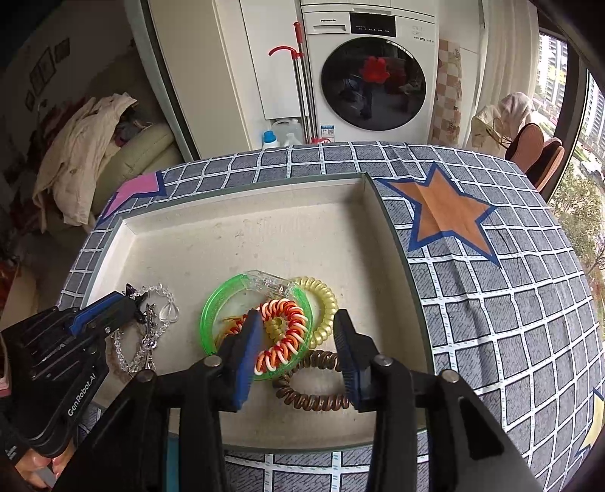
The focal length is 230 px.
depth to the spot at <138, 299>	7 inches
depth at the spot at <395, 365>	3 inches
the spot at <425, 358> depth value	4 inches
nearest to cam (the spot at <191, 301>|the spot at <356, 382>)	The spot at <356, 382>
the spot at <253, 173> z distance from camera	11 inches
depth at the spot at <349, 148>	11 inches
